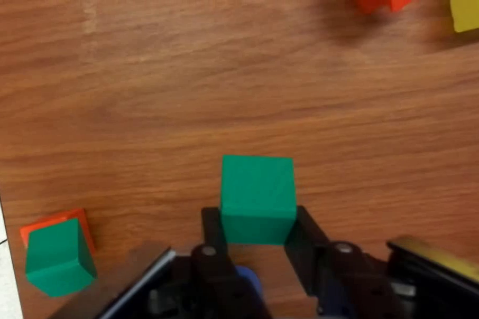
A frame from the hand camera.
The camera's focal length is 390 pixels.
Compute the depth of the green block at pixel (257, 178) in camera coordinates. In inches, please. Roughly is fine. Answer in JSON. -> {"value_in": 7}
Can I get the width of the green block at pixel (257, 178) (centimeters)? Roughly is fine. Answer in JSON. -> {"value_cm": 3}
